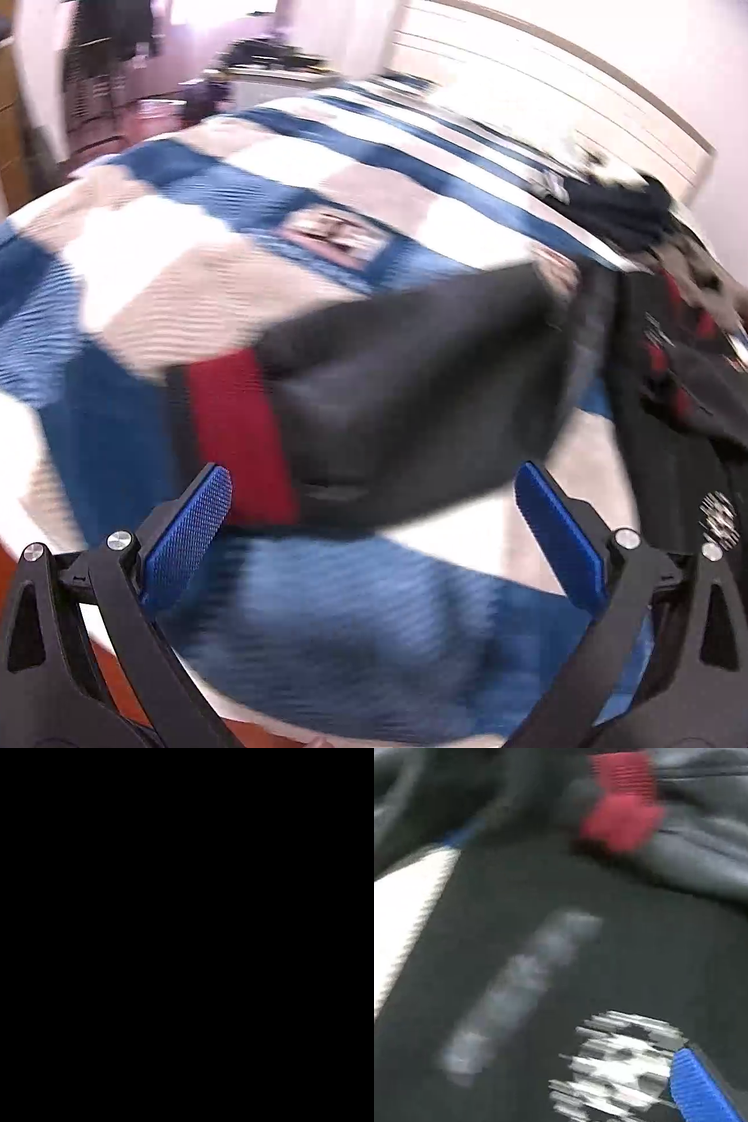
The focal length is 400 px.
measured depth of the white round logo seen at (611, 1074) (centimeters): 17.7
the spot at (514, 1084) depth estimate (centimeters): 18.4
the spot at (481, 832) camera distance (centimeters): 26.7
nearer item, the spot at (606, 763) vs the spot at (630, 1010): spot at (630, 1010)
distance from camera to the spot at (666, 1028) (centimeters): 18.1
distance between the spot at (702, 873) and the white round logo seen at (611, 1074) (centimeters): 11.7
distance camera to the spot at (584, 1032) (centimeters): 19.3
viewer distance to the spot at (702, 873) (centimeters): 21.3
